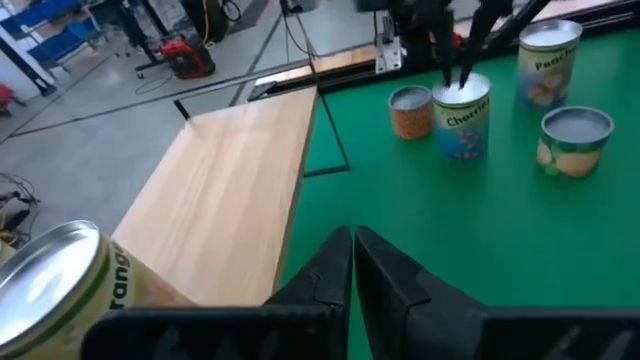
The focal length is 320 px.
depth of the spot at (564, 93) 0.451 meters
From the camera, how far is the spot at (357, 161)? 0.513 meters
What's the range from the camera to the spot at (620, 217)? 0.329 meters
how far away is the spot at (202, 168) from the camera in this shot 0.360 meters
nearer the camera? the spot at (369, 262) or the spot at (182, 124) The spot at (369, 262)
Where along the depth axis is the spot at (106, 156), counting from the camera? 2.835 meters
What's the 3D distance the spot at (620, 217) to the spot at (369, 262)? 0.385 meters
